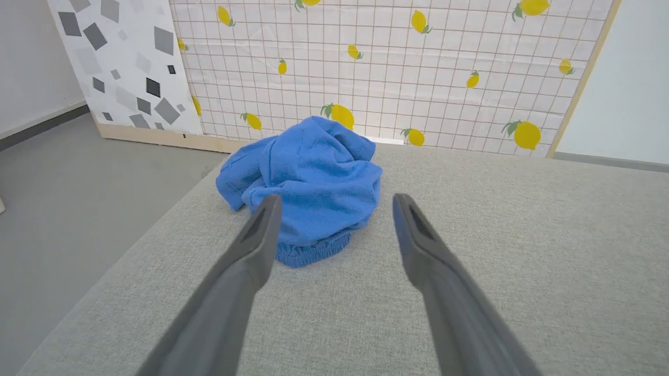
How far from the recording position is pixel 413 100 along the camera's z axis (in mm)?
904

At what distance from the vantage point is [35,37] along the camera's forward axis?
118.9 cm

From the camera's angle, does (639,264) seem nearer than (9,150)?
Yes

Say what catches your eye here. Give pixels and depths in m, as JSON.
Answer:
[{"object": "gathered waistband", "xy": [312, 254], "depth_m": 0.260}]

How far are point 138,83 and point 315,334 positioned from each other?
1.240m

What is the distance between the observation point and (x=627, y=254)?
0.887 ft

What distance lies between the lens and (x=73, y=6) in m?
0.921

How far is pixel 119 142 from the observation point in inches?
50.29

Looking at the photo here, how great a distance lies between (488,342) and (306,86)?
966 millimetres

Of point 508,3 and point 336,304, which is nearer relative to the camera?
point 336,304

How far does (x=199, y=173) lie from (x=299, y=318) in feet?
3.255

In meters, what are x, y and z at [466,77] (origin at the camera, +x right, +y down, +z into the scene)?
(0.387, -0.325, 0.838)

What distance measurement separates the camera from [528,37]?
75.1cm

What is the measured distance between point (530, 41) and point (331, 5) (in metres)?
0.551

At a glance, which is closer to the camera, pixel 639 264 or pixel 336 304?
pixel 336 304

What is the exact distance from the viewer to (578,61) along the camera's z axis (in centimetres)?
75.7

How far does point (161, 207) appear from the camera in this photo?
0.917 meters

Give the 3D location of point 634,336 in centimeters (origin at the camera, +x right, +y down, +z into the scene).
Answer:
(22.5, 11.2, 20.7)
